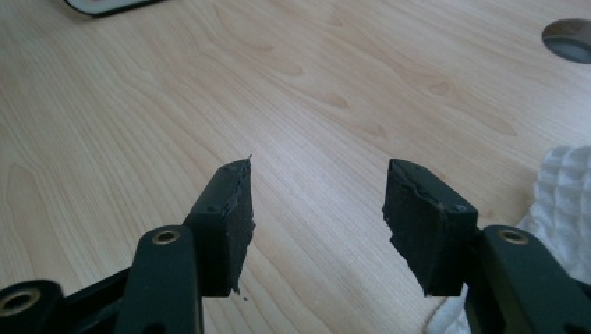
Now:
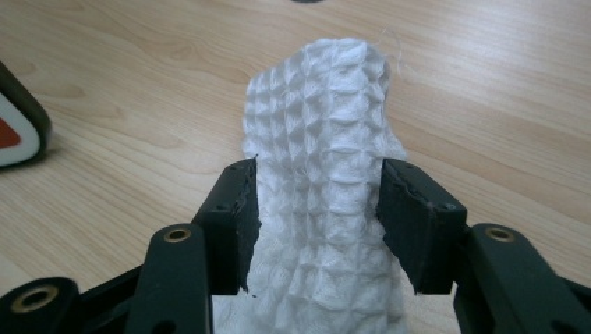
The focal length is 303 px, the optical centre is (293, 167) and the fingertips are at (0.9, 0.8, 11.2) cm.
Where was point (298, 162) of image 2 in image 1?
out of view
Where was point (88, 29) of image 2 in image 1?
[347, 45]
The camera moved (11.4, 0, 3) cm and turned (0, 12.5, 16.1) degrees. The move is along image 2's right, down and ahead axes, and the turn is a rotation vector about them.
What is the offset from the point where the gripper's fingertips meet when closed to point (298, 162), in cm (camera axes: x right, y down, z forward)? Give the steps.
Match in image 1: out of view, so can't triangulate
Depth ≈ 10.8 cm
Right of the camera = (x - centre x) · depth / focal length = (298 - 293) · 10.8 / 303 = 0.2 cm
Down from the camera = (y - centre y) · depth / focal length = (162 - 167) · 10.8 / 303 = -0.2 cm
Offset = (right, down, depth) - fingertips = (0.2, -0.2, 10.8) - (0.9, 0.8, 11.2) = (-0.7, -1.0, -0.4) cm
Between the fingers? maybe
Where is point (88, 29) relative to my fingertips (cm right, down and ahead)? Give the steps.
Match in image 1: (347, 45)
Lens distortion: small
With the camera's turn undone = (347, 45) rotated by (0, -12.5, -16.1) degrees = (245, 44)
Shift in x = 245 - 88 = 157 px
Pixels from centre = 245 - 293 = -48 px
Depth = (focal length · move right - pixels from centre · move ahead) / shift = (303 · 11.4 - (-48) · 3) / 157 = (3454.2 - (-144)) / 157 = 3598.2 / 157 = 22.9 cm
Right of the camera ≈ -15.7 cm
Down from the camera ≈ -10.5 cm
Offset = (right, down, depth) - fingertips = (-15.7, -10.5, 22.9) - (0.9, 0.8, 11.2) = (-16.6, -11.3, 11.7) cm
Between the fingers? no
